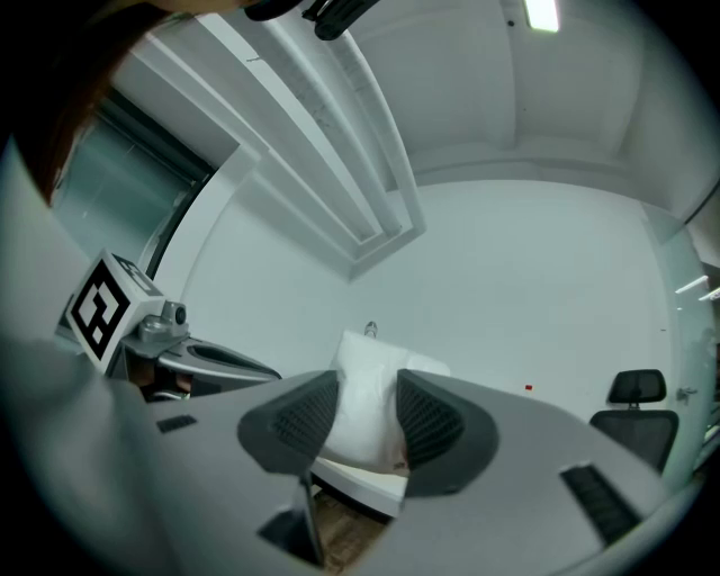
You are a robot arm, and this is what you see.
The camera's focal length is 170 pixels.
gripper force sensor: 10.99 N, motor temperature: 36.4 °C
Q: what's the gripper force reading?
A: the gripper force is reading 10.99 N.
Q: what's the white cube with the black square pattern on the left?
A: a marker cube for tracking
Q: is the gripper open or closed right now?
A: it's open, with a gap between its two fingers.
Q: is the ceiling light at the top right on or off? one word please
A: on
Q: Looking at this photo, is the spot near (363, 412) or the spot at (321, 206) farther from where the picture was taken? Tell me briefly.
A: It would be the spot at (321, 206).
